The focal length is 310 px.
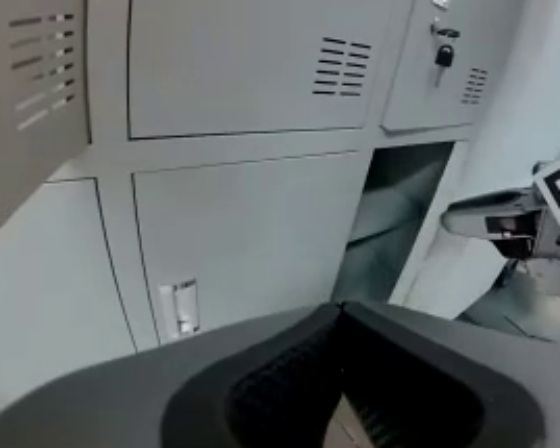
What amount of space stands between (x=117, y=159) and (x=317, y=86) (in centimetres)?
20.2

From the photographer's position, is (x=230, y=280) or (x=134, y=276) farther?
(x=230, y=280)

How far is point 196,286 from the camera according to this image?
15.29 inches

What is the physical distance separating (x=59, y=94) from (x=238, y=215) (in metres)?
0.214

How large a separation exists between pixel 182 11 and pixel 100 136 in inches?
4.63

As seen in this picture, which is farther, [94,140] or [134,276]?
[134,276]

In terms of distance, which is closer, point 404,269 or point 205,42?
point 205,42

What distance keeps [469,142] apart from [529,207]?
1.036ft

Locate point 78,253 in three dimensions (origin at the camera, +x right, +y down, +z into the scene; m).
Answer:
(-0.192, 0.033, 0.286)

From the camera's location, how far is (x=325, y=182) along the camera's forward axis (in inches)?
15.38

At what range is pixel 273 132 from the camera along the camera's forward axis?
0.311 m

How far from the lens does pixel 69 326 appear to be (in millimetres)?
330

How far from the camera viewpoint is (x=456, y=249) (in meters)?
0.632

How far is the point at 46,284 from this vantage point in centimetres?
28.9

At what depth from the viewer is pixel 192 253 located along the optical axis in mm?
355

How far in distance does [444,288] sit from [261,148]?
0.681m

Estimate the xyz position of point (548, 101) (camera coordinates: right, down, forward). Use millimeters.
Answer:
(591, -250, 505)

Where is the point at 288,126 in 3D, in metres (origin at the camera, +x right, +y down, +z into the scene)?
(0.007, -0.100, 0.313)

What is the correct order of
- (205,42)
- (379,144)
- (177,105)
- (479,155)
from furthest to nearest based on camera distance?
(479,155), (379,144), (177,105), (205,42)

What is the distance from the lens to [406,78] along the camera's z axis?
1.090 feet

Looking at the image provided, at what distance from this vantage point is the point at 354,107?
340mm

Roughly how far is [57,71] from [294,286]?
1.339 ft

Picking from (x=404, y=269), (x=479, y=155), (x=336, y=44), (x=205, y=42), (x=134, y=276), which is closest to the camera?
(x=205, y=42)
